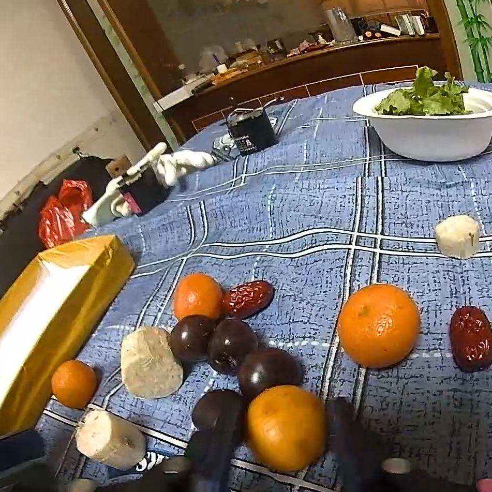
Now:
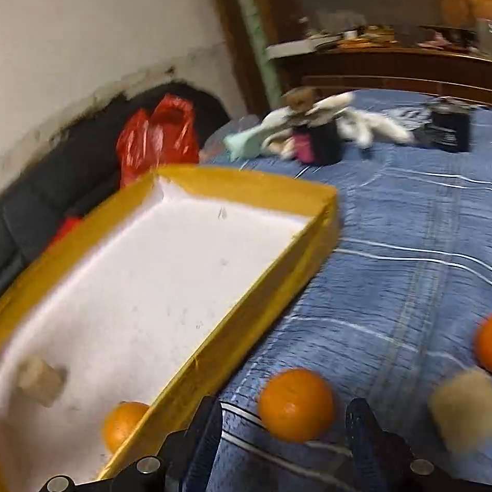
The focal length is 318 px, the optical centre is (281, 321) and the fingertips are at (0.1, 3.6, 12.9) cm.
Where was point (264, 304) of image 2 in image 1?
[65, 329]
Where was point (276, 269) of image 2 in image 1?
[67, 305]
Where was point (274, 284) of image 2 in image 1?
[69, 315]
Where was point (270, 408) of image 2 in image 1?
[55, 386]
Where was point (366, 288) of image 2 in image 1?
[133, 298]
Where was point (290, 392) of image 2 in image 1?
[60, 374]
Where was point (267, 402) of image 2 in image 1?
[55, 383]
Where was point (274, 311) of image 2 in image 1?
[80, 333]
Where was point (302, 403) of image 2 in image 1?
[69, 380]
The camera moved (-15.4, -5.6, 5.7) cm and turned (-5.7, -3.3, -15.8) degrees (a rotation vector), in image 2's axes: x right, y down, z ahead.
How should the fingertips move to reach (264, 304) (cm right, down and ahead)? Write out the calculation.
In image 1: (65, 329)
Lens distortion: too large to triangulate
Estimated depth ≈ 17.6 cm
Right of the camera = (x - centre x) · depth / focal length = (264 - 281) · 17.6 / 318 = -0.9 cm
Down from the camera = (y - centre y) · depth / focal length = (304 - 321) · 17.6 / 318 = -0.9 cm
Offset = (right, down, depth) - fingertips = (-0.9, -0.9, 17.6) - (0.1, 3.6, 12.9) = (-1.0, -4.5, 4.7) cm
Is that point where the fingertips would close? no
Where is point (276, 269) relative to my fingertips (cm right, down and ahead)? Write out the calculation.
In image 1: (67, 305)
Lens distortion: too large to triangulate
Estimated depth ≈ 17.6 cm
Right of the camera = (x - centre x) · depth / focal length = (276 - 281) · 17.6 / 318 = -0.3 cm
Down from the camera = (y - centre y) · depth / focal length = (269 - 321) · 17.6 / 318 = -2.9 cm
Offset = (right, down, depth) - fingertips = (-0.3, -2.9, 17.6) - (0.1, 3.6, 12.9) = (-0.4, -6.5, 4.7) cm
Is that point where the fingertips would close? no
